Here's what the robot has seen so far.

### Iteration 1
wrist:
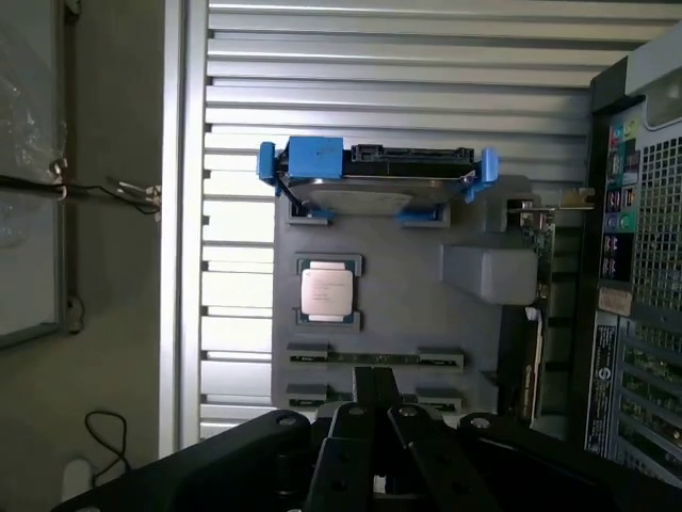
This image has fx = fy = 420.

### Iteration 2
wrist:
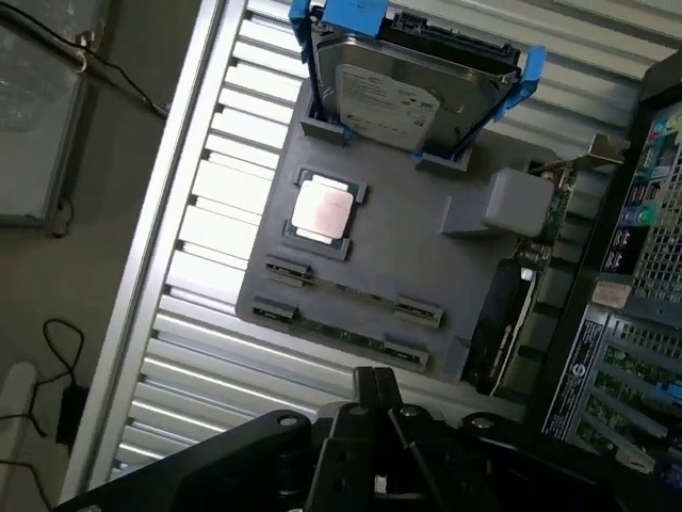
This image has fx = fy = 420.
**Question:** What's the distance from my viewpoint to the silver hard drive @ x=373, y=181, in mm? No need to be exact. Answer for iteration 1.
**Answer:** about 210mm

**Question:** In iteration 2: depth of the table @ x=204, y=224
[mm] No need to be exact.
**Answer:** about 353mm

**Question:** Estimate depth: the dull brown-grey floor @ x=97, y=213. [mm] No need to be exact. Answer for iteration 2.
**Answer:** about 1183mm

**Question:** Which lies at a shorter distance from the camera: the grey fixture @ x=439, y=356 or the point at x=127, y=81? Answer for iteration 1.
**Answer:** the grey fixture @ x=439, y=356

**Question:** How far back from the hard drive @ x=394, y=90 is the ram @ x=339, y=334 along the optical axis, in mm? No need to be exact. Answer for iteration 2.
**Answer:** about 117mm

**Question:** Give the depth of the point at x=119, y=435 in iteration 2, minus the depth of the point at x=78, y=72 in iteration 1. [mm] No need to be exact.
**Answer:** -809mm

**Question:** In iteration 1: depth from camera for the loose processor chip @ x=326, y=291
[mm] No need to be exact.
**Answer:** about 344mm

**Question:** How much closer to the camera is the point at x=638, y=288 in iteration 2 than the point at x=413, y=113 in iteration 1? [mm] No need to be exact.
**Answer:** 79mm

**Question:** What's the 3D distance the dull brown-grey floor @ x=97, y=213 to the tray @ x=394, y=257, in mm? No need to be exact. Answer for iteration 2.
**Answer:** about 1124mm

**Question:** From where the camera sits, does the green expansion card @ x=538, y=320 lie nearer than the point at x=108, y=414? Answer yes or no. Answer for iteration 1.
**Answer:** yes

